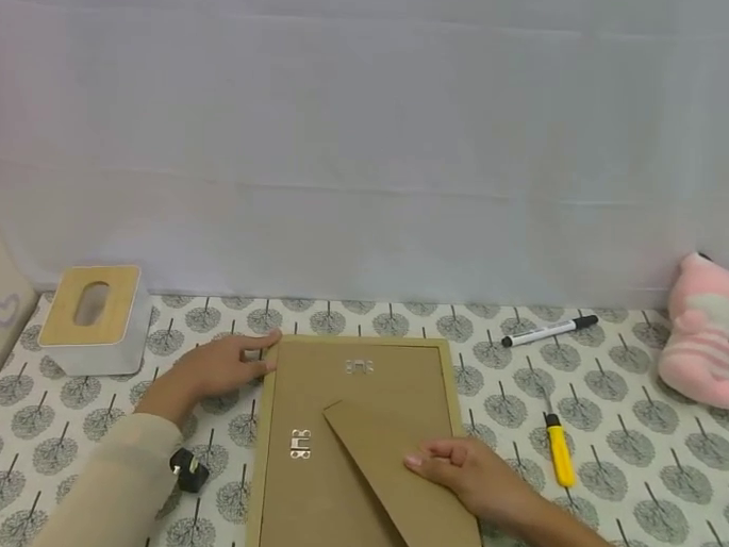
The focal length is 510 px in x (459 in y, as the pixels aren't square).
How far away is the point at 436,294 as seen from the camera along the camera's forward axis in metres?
0.733

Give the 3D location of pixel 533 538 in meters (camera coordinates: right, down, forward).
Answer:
(0.146, 0.257, 0.448)

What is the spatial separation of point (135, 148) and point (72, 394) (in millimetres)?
341

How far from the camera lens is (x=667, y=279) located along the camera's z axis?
0.741m

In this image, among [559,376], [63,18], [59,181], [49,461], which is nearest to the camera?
[63,18]

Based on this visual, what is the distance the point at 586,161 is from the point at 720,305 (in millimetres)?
238

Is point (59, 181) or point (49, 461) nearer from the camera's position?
point (49, 461)

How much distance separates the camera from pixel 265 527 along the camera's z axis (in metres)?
0.492

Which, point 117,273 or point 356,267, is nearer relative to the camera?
point 117,273

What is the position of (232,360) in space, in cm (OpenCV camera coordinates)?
(-15.0, 11.0, 56.2)

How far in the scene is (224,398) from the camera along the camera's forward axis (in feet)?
1.981

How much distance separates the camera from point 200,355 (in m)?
0.544

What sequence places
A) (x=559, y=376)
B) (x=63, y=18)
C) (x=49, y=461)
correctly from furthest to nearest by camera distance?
(x=559, y=376) → (x=49, y=461) → (x=63, y=18)

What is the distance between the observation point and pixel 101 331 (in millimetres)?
574

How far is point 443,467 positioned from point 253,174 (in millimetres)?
413

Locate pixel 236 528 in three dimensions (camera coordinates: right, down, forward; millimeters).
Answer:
(-132, 293, 499)

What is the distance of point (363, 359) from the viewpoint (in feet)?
2.108

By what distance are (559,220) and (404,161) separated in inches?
8.55

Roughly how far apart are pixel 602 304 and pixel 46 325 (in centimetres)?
73.6

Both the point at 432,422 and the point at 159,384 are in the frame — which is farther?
the point at 432,422

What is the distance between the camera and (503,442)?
0.599 metres

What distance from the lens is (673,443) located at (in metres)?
0.611

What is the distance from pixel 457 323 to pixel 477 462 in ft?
0.872
